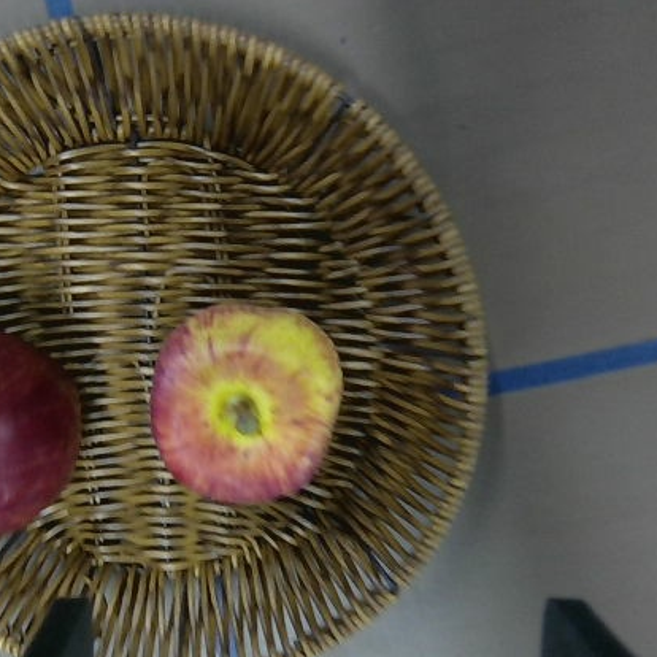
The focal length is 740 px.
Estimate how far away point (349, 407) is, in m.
0.303
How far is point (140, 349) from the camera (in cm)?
30.4
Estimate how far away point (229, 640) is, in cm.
30.6
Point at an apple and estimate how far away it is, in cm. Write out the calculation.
Pixel: (248, 376)
Endpoints: (232, 504), (257, 307)
Apparent size = √((257 - 232)² + (504 - 307)²) = 199 px
Real size ≈ 6.6 cm
Depth = focal length × real size / apparent size = 740 × 6.6 / 199 = 24.5 cm
